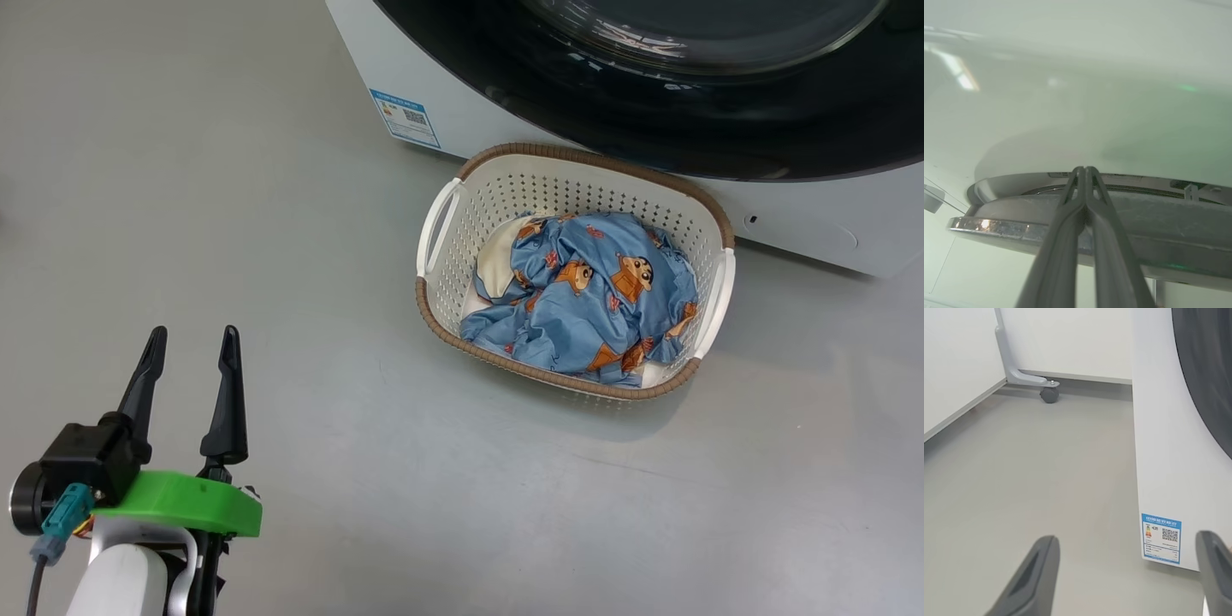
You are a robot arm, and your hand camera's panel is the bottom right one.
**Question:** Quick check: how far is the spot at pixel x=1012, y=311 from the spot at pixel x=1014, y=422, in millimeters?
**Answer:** Approximately 343 mm.

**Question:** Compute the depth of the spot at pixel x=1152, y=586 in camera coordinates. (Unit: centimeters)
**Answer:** I'd say 58.6 cm.

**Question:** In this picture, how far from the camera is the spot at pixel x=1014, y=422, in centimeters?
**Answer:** Close to 116.9 cm.

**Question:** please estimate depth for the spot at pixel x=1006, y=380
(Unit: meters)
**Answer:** 1.308 m, roughly.

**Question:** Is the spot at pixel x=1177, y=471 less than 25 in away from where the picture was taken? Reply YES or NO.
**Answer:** YES

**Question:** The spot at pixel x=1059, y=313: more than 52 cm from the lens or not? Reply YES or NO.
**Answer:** YES

